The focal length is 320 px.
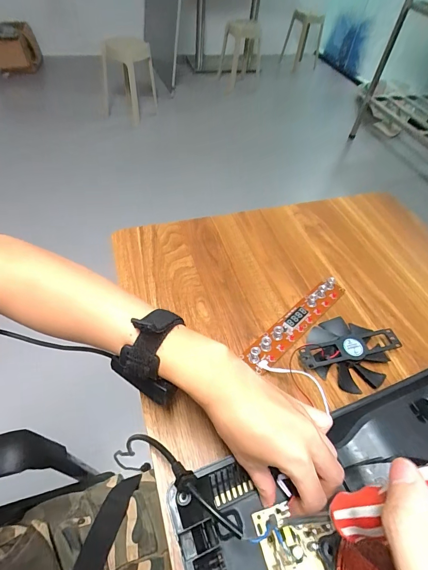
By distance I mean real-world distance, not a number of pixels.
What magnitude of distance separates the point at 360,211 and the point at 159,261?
41.1 cm

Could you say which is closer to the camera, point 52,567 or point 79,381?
point 52,567

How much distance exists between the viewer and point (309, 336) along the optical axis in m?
0.447

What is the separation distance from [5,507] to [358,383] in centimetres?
60.5

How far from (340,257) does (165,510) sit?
452mm

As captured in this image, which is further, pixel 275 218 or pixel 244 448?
pixel 275 218

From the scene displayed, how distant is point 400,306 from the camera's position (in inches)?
19.79

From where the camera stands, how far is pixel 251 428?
259mm

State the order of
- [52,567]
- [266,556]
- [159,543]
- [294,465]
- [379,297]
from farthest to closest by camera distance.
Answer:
[379,297], [159,543], [52,567], [266,556], [294,465]

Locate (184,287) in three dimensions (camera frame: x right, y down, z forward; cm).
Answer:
(-4.6, 0.4, 49.5)

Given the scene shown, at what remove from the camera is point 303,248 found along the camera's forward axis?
568mm

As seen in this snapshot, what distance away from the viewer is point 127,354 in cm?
27.5

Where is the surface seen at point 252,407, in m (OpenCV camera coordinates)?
(0.032, 0.101, 0.265)

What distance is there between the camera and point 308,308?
475mm

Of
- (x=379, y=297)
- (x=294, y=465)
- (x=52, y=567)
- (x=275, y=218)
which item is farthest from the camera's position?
(x=275, y=218)

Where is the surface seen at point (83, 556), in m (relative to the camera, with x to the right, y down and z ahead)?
(-0.154, 0.323, 0.381)

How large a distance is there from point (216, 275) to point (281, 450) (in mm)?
302

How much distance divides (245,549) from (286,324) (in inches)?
10.08

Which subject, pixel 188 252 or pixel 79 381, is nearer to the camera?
pixel 188 252

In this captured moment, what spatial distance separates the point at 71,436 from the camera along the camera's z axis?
0.649 meters

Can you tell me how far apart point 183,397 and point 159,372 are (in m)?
0.121

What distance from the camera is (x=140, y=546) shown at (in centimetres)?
40.3

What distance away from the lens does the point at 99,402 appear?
0.672m
